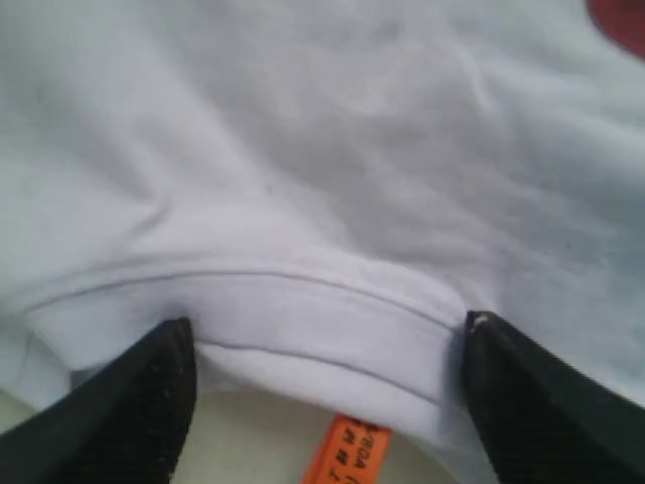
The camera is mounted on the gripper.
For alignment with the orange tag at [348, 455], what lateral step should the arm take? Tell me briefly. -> For the orange tag at [348, 455]: 0.5cm right.
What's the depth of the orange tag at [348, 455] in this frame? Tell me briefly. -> Around 12.4cm.
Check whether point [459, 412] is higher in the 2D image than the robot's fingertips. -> No.
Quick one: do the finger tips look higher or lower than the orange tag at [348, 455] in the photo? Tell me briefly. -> The finger tips are higher in the photo.
